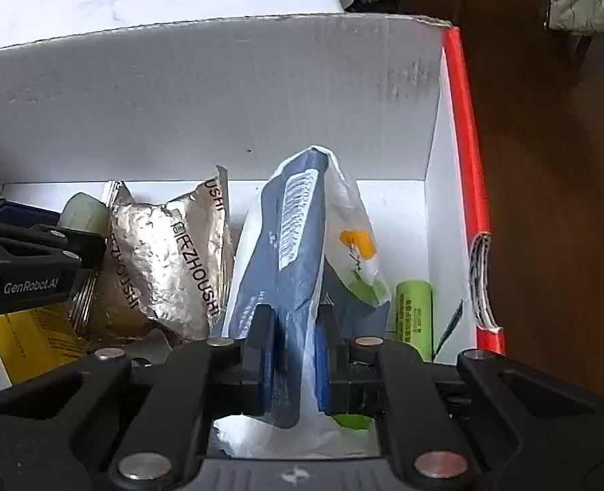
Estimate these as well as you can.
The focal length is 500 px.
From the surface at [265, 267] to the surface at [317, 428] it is 48 mm.
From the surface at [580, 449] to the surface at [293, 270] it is 91 mm.
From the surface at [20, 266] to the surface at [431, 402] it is 132 mm.
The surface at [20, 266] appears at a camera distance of 146 mm.
